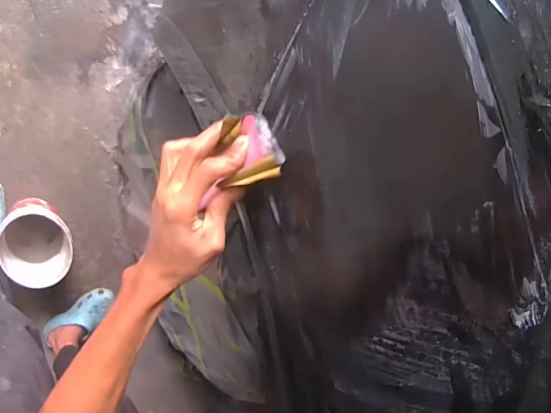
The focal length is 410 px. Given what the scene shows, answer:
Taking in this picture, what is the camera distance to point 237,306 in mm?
571

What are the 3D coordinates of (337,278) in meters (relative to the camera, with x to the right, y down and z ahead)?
(0.052, 0.062, 0.338)

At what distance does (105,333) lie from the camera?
343 mm

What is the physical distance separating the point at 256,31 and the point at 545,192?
0.279 m

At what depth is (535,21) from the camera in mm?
198

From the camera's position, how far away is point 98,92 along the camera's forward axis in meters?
1.023

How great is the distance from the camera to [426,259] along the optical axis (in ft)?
0.915

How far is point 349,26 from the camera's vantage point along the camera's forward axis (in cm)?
27.9

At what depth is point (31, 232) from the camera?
0.948m

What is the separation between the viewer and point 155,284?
361 millimetres

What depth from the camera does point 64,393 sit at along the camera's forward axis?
0.318 m

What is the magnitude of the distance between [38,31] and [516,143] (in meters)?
1.087

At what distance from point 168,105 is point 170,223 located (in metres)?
0.365

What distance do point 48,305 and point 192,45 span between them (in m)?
0.929

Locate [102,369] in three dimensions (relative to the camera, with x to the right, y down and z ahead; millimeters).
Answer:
(-158, 155, 333)

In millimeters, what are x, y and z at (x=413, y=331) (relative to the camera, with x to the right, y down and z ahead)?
(108, 101, 298)

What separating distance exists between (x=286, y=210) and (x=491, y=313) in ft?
0.648
